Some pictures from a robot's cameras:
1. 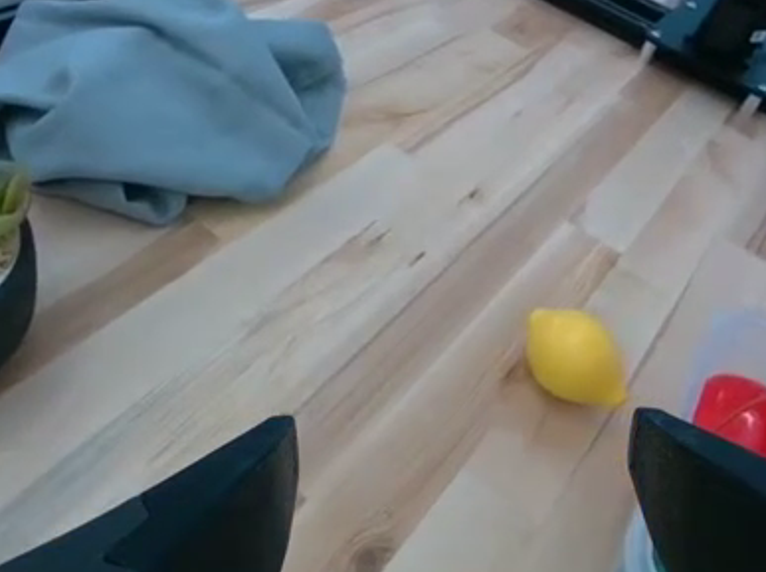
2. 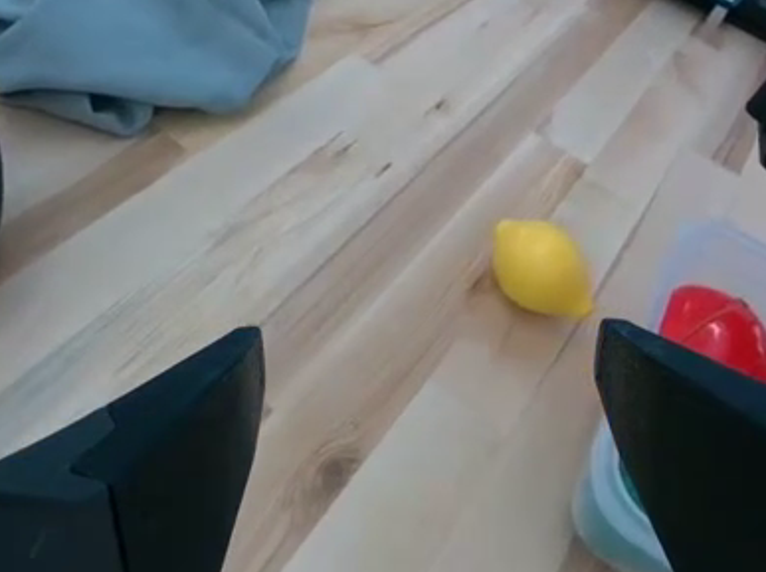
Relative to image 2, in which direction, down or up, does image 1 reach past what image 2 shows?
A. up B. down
A
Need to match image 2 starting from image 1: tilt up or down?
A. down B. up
A
